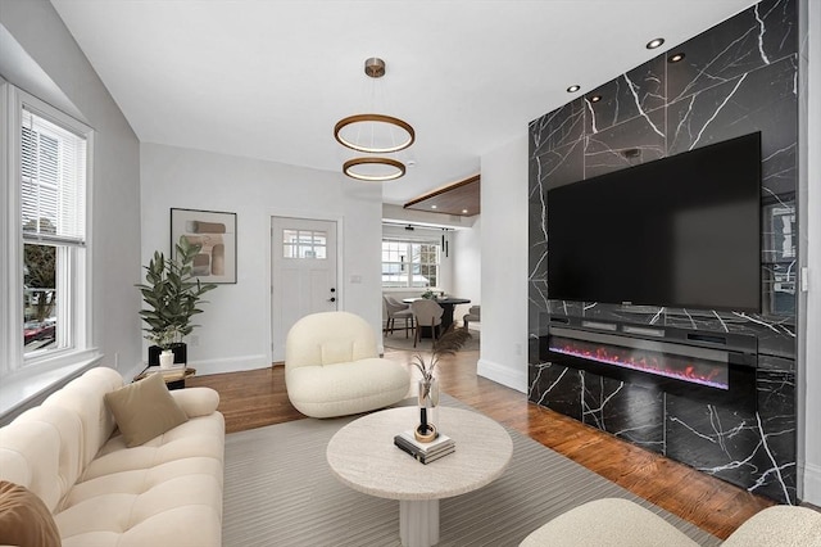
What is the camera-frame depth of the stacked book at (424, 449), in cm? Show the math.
Opposite edges: (393, 443), (455, 448)
True size across the view ≈ 29.9 cm
Size in the image = √((455 − 393)² + (448 − 443)²) = 62 px
Focal length ≈ 370 px
Depth = focal length × true size / size in the image = 370 × 29.9 / 62 = 178.4 cm
